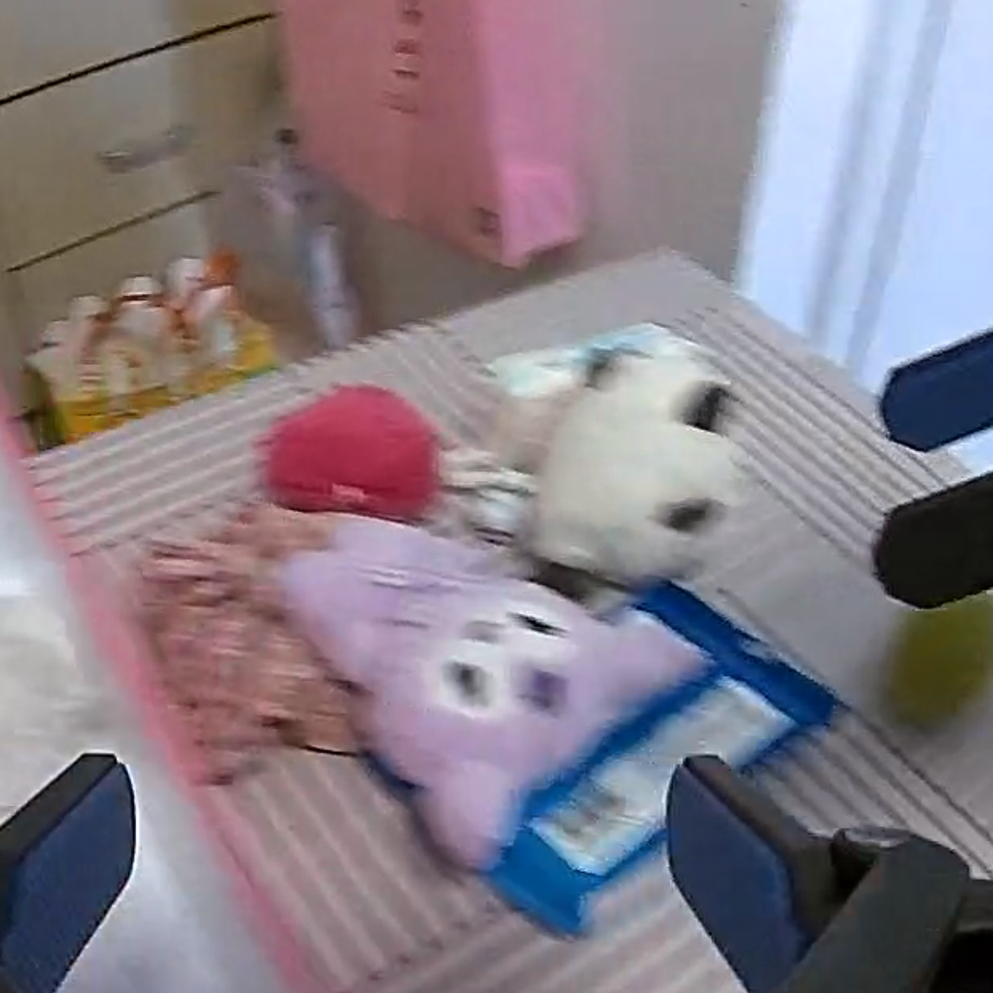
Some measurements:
Does the white plush @ (x=634, y=482) fit in 1 inch of space side to side? Answer yes or no.
=> no
How far does the white plush @ (x=634, y=482) lie from the point of view of this shot (inches)? Round it.
=> around 15 inches
What's the distance from my viewpoint to the purple plush @ (x=483, y=675) (inches)? Round it.
=> around 13 inches
